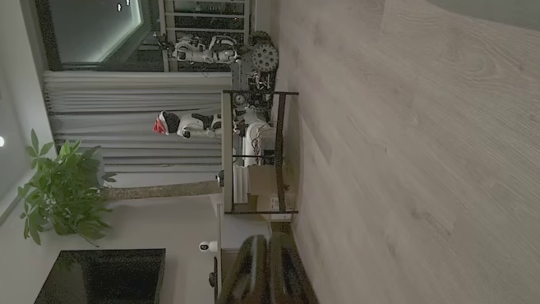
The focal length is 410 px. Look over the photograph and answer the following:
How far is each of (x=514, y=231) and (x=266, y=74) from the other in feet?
8.94

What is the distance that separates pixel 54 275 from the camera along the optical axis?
2499mm

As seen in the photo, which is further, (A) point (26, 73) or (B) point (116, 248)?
(A) point (26, 73)

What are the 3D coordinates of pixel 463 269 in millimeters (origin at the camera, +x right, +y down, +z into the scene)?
(391, 240, 813)

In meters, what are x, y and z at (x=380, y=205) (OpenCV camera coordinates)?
(0.336, 0.167, 1.239)

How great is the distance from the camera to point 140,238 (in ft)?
9.49

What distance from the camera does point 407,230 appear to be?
3.466 ft

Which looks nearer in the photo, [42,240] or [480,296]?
[480,296]

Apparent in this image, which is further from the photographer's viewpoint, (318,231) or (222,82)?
(222,82)

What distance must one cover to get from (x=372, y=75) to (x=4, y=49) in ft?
11.40

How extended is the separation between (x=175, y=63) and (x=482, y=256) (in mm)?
3454

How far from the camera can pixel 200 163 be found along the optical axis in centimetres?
384.2

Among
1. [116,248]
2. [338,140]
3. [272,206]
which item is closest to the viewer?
[338,140]

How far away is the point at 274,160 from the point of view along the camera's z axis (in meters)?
2.76

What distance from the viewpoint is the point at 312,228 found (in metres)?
2.16

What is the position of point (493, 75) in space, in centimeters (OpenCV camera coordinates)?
(39.3, -13.4, 72.9)

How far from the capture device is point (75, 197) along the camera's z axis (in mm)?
3060

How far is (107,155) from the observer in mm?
3806

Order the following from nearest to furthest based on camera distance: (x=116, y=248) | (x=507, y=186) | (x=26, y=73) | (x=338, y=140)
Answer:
(x=507, y=186) → (x=338, y=140) → (x=116, y=248) → (x=26, y=73)

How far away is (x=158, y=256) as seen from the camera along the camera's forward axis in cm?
264.8

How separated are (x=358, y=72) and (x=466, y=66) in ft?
2.05

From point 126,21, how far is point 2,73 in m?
1.18

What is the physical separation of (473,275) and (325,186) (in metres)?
1.12
